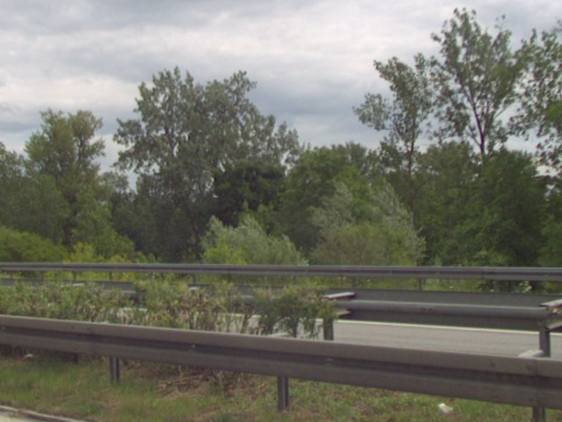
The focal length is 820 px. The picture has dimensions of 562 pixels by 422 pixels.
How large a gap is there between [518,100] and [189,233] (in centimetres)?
2953

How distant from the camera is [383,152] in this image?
219 feet

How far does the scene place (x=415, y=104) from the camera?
6683 centimetres

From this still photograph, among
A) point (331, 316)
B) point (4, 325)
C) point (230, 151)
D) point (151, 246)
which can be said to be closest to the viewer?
point (331, 316)

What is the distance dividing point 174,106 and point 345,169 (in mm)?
21866

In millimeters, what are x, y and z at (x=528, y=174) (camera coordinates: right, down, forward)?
(14847, -2116, 52383)

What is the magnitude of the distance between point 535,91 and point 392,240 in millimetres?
30974

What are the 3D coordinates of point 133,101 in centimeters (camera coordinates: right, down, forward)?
(-1224, -872, 6700)

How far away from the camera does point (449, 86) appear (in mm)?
60103

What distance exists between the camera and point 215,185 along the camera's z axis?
63532mm

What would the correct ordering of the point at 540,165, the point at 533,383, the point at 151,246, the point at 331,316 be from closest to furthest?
the point at 533,383
the point at 331,316
the point at 540,165
the point at 151,246

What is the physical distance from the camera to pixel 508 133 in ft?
204

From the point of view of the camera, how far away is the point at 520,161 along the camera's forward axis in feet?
180

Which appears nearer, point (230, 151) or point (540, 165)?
point (540, 165)

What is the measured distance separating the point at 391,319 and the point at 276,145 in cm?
5917

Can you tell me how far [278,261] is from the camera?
29.2m

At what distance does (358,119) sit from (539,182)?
1690 centimetres

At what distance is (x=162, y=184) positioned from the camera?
6580cm

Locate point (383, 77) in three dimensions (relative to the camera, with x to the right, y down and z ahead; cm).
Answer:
(770, -1001, 6576)

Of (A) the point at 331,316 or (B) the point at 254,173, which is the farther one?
(B) the point at 254,173

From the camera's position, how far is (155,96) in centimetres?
6944

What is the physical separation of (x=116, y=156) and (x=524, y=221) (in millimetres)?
34341

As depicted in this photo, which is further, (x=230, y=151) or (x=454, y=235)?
(x=230, y=151)
